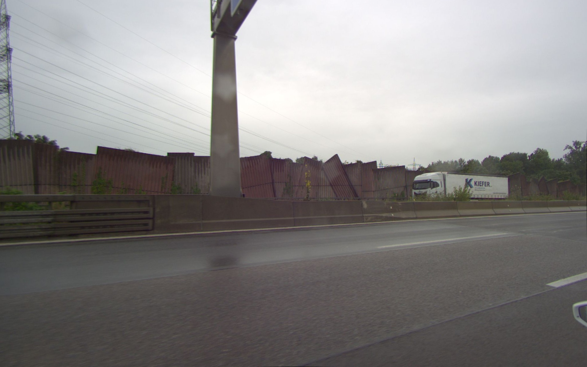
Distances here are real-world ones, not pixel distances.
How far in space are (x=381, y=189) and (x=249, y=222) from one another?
1372 inches

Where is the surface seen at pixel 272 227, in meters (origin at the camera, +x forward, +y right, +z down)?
(10.63, -0.82, 1.40)

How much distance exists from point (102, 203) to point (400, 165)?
42222mm

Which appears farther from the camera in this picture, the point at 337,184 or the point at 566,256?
the point at 337,184

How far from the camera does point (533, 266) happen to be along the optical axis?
19.0ft

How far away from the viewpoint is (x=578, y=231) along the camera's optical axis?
10850mm

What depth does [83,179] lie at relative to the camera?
86.6 ft

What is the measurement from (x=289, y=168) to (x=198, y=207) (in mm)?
26150

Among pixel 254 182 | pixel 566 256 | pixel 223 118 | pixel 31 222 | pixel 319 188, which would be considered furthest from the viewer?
pixel 319 188

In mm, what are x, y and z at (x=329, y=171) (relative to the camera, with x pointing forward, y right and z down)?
(38446, 4351, -1721)

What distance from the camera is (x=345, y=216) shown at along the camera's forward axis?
513 inches

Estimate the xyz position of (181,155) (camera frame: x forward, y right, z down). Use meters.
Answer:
(30.14, -11.42, -2.87)

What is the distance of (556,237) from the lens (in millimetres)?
9125

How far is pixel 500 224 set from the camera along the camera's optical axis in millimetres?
12255

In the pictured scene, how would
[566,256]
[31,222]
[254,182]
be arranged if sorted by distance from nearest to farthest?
[566,256]
[31,222]
[254,182]

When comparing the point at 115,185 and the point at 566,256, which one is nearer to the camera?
the point at 566,256

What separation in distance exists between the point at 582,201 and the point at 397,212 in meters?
22.0

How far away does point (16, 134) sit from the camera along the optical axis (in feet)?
94.4

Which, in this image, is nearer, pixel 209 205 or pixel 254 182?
pixel 209 205

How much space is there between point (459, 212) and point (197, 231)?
1444 cm

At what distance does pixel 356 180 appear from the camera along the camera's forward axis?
41041 millimetres

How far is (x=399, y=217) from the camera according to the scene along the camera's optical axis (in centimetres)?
1395

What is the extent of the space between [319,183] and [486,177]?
2222 centimetres
